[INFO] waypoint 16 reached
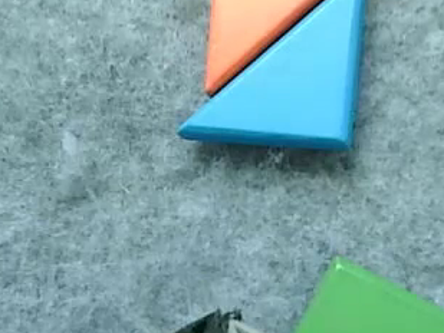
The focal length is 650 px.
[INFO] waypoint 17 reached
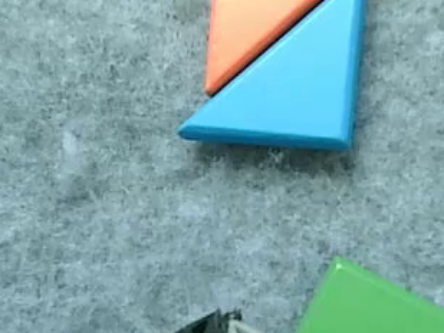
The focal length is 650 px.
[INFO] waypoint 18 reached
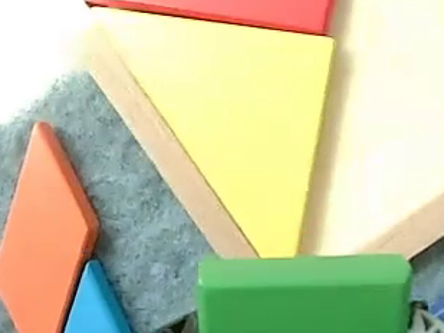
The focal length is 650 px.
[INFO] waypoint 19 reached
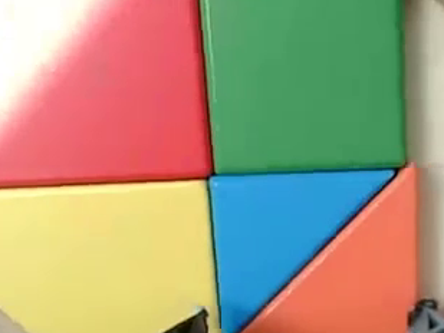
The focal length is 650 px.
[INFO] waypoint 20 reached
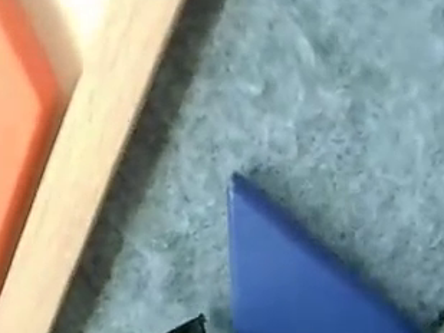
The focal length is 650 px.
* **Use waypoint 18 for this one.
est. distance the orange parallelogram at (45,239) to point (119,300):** 28 mm
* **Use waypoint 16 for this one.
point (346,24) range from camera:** 127 mm
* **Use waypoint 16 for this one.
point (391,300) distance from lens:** 117 mm
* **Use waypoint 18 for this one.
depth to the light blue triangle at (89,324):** 187 mm
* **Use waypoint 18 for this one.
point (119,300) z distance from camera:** 194 mm
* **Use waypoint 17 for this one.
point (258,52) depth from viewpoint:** 131 mm
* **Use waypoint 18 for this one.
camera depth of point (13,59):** 202 mm
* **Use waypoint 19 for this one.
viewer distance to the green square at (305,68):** 119 mm
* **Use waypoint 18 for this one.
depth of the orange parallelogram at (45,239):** 190 mm
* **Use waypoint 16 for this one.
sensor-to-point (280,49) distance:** 129 mm
